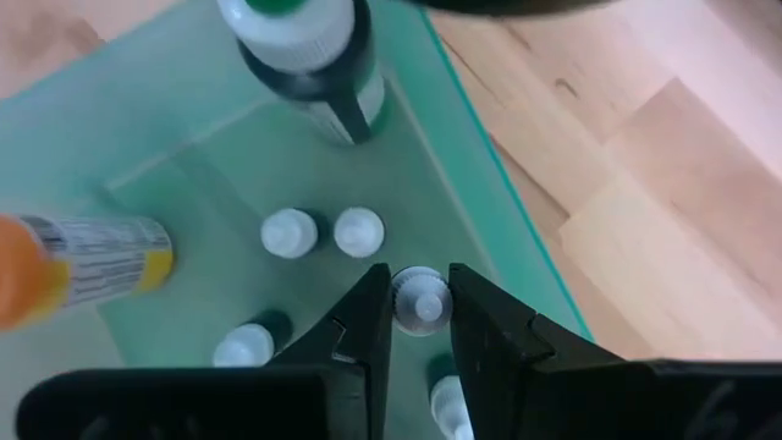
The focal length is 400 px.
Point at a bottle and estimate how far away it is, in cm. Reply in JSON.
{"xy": [75, 260], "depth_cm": 12.4}
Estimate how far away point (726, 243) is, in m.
0.17
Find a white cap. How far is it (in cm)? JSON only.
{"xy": [359, 230], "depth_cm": 13.4}
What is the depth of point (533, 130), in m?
0.17
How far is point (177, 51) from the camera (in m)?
0.18
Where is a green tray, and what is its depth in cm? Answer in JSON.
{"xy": [153, 135], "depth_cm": 18.2}
